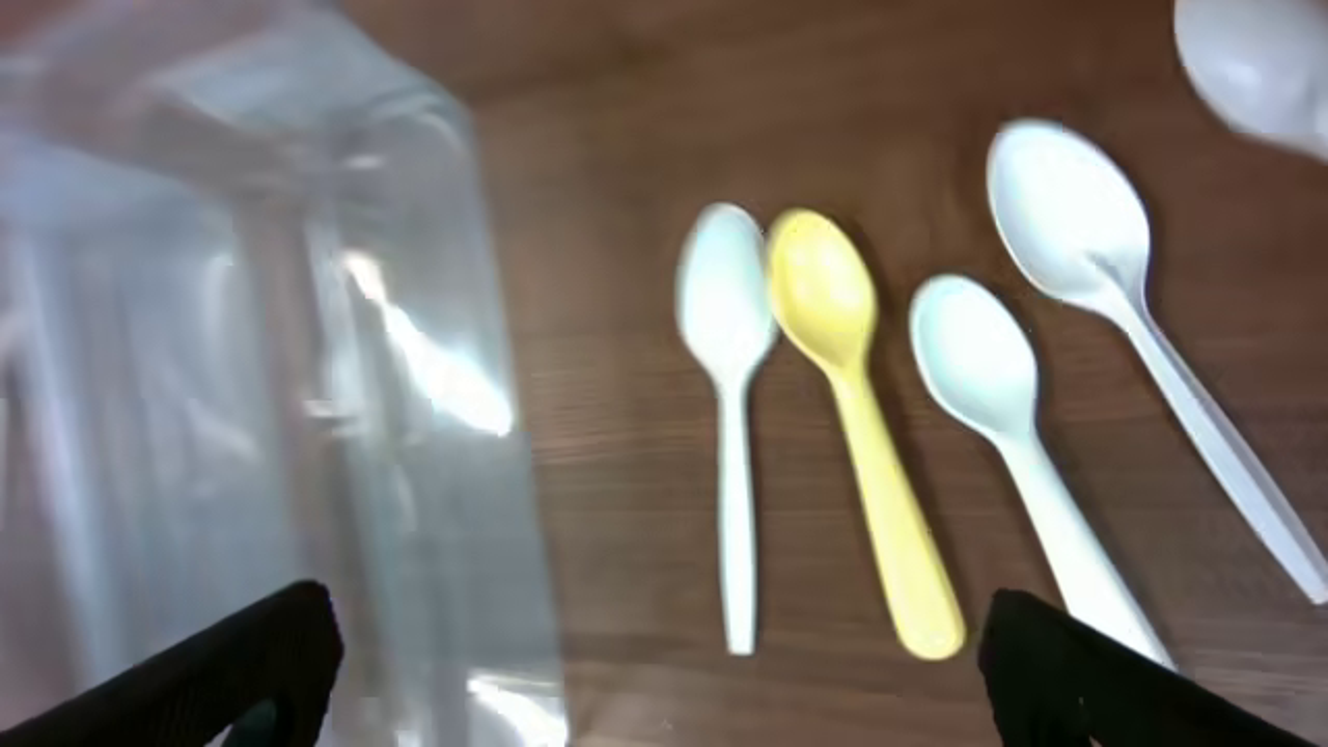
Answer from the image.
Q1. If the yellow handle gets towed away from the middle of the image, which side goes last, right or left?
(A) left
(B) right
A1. A

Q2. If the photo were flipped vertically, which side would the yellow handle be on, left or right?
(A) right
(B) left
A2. A

